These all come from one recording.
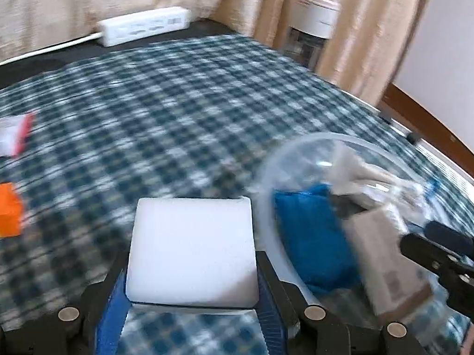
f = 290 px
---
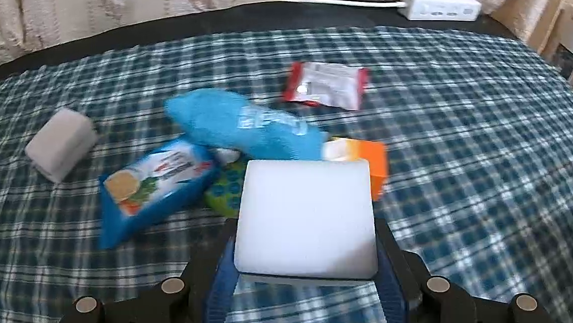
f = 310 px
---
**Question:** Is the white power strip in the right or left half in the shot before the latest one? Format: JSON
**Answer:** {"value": "left"}

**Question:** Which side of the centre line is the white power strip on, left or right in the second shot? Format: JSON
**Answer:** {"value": "right"}

